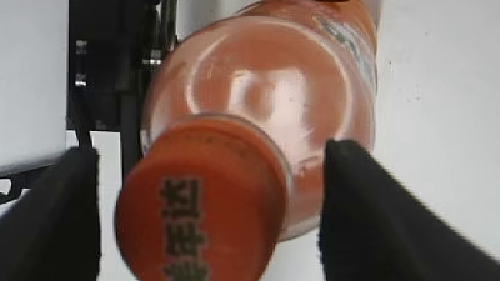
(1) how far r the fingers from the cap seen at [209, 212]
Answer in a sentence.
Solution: The separation between the fingertips and the cap seen at [209, 212] measures 2 centimetres.
